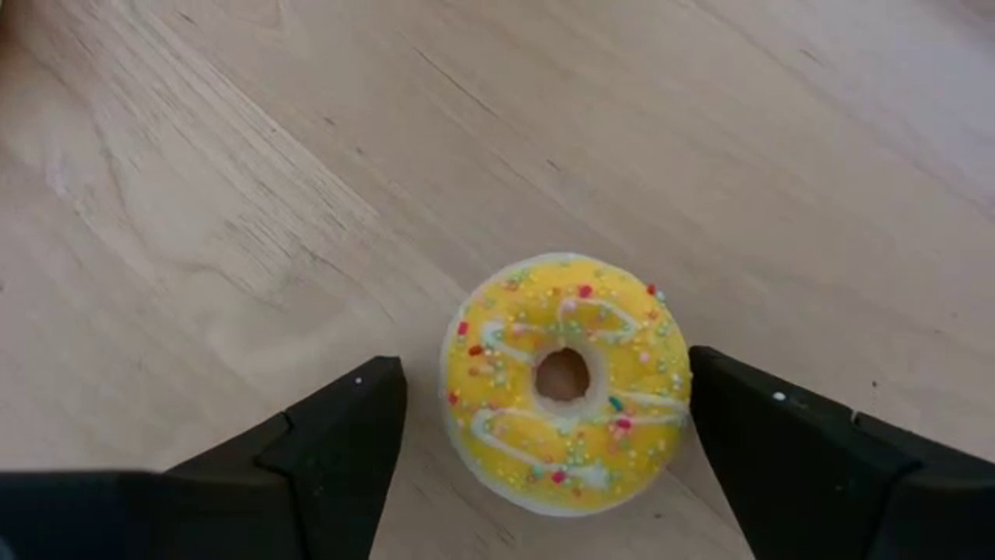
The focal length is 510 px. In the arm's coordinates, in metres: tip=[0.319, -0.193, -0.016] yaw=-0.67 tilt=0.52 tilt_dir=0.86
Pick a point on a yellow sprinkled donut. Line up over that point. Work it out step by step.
Yellow sprinkled donut: at (563, 381)
Going straight down, the gripper lands at: (548, 367)
Error right in the picture ≈ 0.000 m
Error up in the picture ≈ -0.002 m
Picture right, in the arm's axes = (cos(yaw), sin(yaw)) = (cos(-0.67), sin(-0.67)) = (0.784, -0.621)
Picture up, in the arm's axes = (-sin(yaw), cos(yaw)) = (0.621, 0.784)
Move = error right × picture right + error up × picture up = 0.000 × (0.784, -0.621) + (-0.002) × (0.621, 0.784) = (-0.001, -0.002) m
New position = tip + move = (0.319, -0.193) + (-0.001, -0.002) = (0.318, -0.195) m
Distance to move = √((-0.001)² + (-0.002)²) = 0.002 m
Lined up to begin with (within 0.02 m)? 0.002 < 0.02, so yes
